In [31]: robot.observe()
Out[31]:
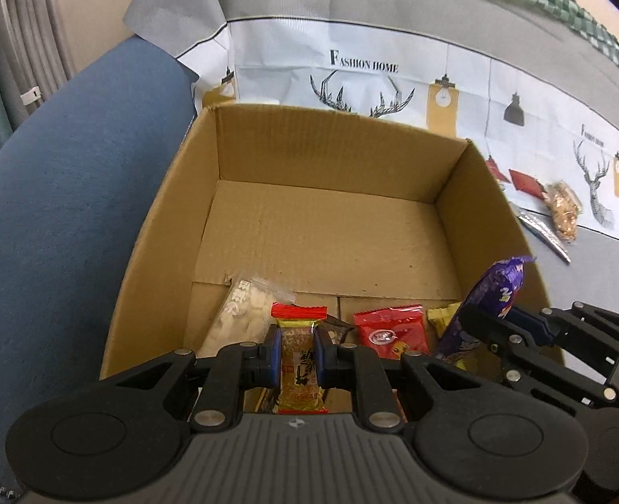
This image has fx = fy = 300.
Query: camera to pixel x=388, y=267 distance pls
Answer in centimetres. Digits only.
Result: 28.6
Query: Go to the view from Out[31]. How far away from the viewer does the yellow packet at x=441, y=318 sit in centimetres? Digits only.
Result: 24.6
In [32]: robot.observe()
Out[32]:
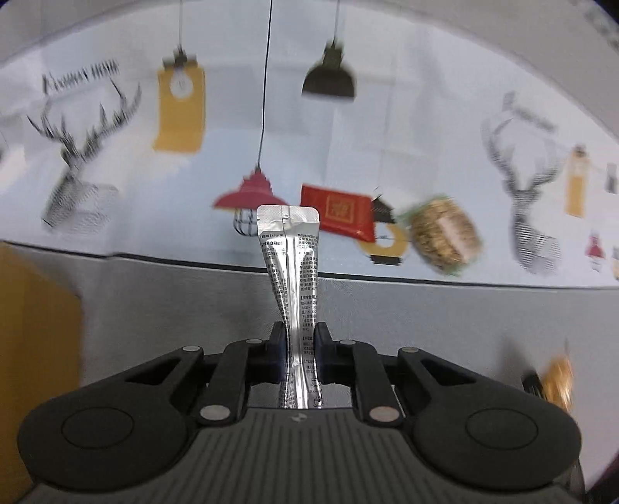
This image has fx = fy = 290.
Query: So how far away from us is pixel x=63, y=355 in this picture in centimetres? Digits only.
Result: 17.0
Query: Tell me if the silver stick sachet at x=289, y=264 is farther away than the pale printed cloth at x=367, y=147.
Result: No.
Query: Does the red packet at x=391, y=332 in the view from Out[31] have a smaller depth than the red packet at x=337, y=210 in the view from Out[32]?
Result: Yes.
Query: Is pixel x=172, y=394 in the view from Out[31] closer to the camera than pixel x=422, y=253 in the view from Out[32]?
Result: Yes.
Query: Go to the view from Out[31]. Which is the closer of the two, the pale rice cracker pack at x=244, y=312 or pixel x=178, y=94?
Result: pale rice cracker pack at x=244, y=312
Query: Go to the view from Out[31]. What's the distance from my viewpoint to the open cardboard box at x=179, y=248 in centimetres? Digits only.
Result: 21.7
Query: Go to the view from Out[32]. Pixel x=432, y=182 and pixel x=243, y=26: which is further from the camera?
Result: pixel x=432, y=182
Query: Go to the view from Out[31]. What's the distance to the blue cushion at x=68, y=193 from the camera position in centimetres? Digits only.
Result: 16.3
